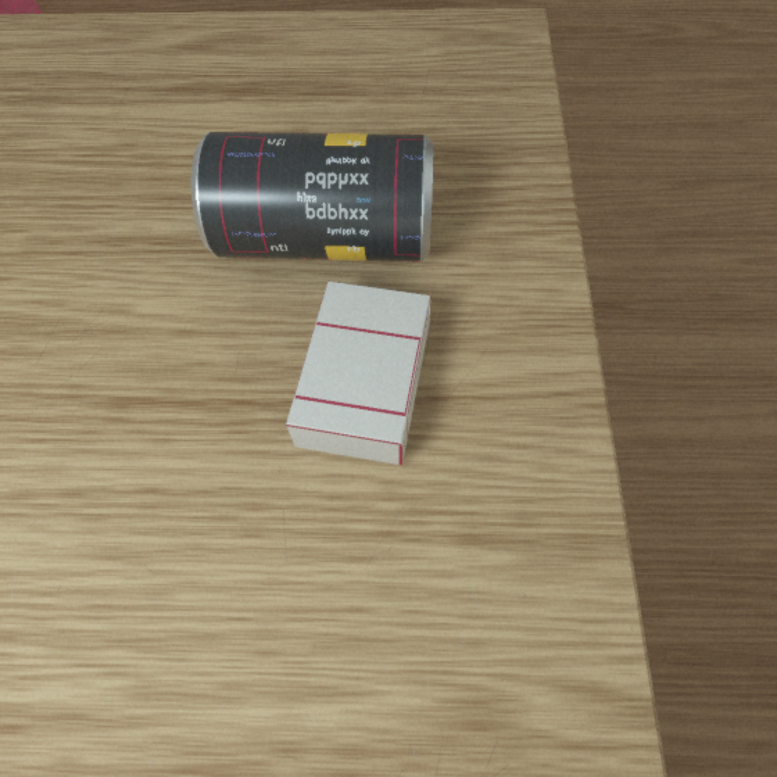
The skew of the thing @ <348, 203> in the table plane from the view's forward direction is 85°.
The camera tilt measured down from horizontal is 62°.
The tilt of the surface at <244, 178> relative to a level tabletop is 29°.
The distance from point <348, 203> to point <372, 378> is 8.9 cm.
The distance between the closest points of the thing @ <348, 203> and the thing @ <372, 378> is 1.9 cm.
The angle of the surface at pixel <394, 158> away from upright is 82°.
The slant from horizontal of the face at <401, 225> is 67°.
